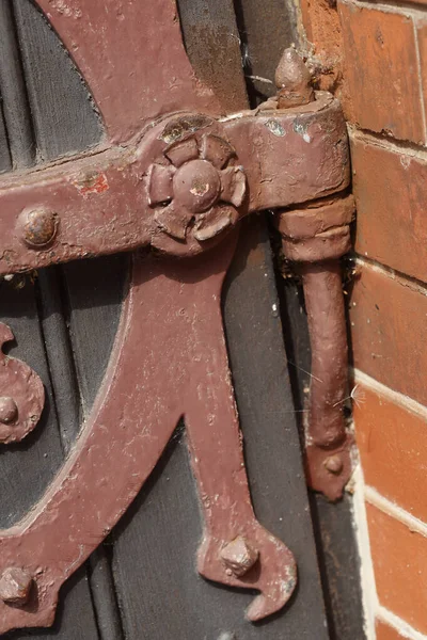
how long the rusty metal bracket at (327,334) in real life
22.2 cm.
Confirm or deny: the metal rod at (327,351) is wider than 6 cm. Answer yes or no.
No.
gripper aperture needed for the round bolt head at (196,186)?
3.6 cm.
